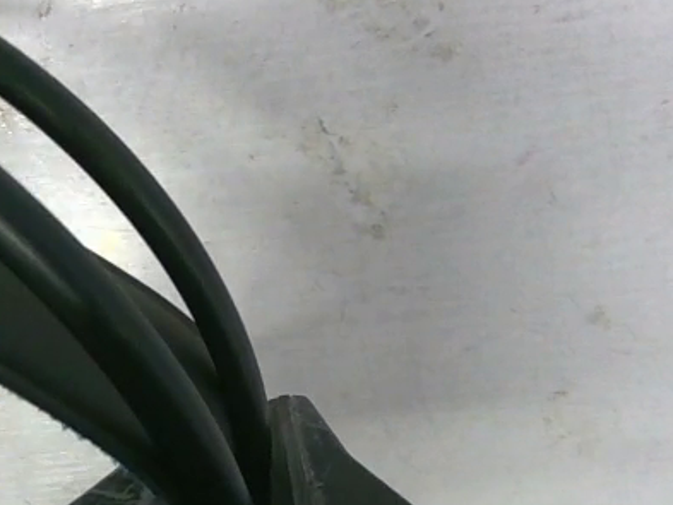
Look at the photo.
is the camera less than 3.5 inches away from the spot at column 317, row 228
No
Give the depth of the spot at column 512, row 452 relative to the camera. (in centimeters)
I'd estimate 18.4 centimeters.
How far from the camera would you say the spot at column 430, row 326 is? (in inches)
Estimated at 6.7 inches.
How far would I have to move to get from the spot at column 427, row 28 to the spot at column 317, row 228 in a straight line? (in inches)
Straight line: 1.8 inches.
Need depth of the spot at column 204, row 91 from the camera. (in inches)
5.9 inches or so.
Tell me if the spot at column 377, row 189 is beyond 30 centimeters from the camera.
No
